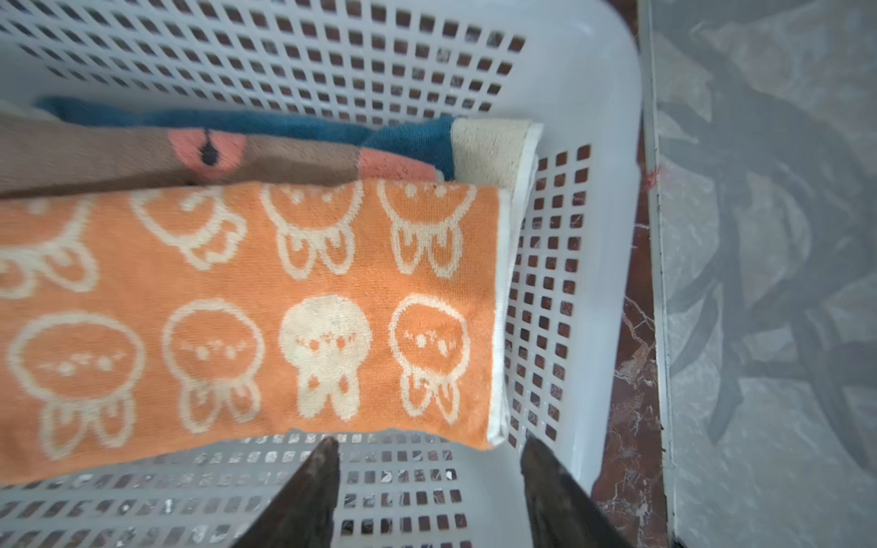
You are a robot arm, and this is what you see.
For alignment with the orange towel located at [205, 314], the direction of travel is left.
Projected onto the approach axis, the distance from the fingertips to the orange towel located at [205, 314] comes to 3 inches.
